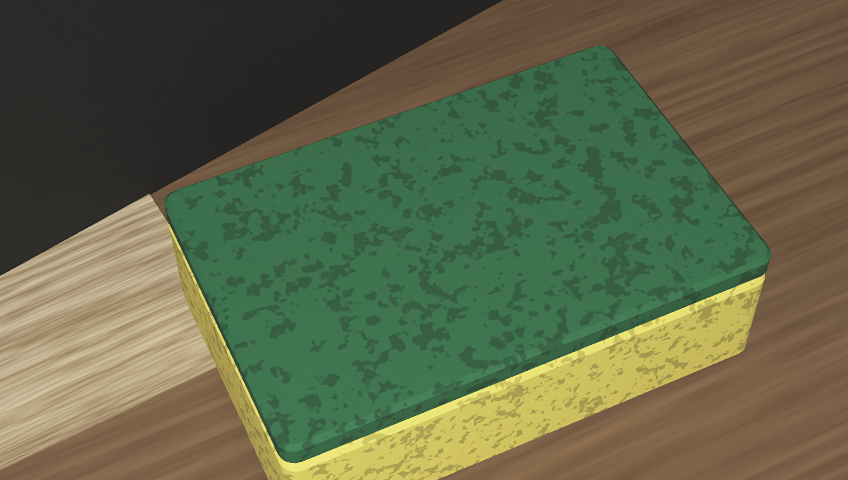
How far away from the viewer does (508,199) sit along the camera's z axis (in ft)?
0.98

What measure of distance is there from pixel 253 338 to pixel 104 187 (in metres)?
0.07

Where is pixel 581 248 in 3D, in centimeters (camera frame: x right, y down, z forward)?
(3.1, 0.2, 29.0)

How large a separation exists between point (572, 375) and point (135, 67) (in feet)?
0.37

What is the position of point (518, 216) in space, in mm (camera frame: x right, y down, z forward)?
(19, -5, 296)

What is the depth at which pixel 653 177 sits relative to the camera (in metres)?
0.30

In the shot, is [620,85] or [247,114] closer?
[620,85]

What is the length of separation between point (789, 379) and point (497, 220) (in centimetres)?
7.3

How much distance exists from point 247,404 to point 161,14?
0.09 m

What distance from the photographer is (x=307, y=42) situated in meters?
0.35

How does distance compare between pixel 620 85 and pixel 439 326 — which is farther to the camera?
pixel 620 85

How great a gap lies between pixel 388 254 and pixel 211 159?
0.08 metres

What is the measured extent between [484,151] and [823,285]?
0.08 metres

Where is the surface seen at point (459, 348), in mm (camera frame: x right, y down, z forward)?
(7, 20, 276)

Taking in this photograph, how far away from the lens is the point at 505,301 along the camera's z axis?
0.28 metres

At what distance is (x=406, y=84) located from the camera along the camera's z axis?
1.205 ft

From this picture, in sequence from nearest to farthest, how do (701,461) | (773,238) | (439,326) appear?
1. (439,326)
2. (701,461)
3. (773,238)

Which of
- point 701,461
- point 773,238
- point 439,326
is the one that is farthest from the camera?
point 773,238

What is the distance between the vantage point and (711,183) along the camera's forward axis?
301mm

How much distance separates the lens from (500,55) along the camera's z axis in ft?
1.23

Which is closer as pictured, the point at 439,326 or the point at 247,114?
the point at 439,326

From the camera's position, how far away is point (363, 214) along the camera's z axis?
0.30m

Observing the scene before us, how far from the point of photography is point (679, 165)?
0.30m
